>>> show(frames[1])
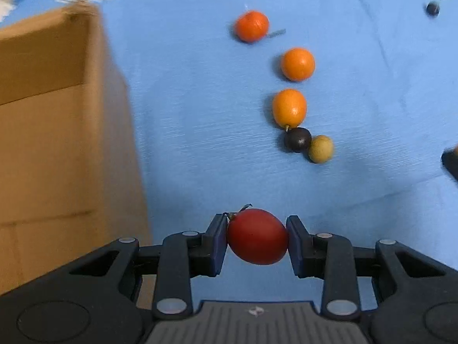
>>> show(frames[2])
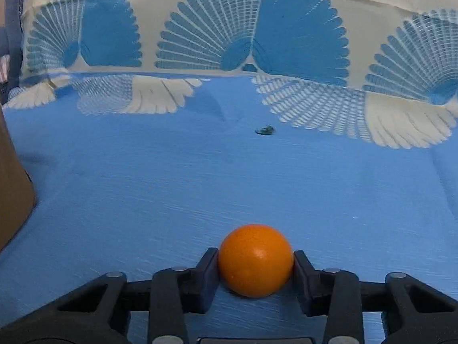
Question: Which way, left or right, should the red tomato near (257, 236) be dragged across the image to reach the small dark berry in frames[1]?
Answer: right

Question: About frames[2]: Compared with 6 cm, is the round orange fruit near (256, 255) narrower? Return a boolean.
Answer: true

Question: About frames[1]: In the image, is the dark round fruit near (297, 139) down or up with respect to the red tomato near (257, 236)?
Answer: up

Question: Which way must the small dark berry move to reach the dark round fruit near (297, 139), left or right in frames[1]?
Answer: left

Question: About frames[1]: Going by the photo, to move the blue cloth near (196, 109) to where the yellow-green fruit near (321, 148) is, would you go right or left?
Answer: right

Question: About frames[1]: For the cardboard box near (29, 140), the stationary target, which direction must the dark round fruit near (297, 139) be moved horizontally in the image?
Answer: left

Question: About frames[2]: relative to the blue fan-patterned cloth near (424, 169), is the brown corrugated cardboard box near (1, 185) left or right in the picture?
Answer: left

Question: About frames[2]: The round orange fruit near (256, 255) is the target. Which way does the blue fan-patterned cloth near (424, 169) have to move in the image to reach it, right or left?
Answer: left

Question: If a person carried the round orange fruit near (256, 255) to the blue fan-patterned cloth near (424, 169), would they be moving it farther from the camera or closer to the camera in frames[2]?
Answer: farther

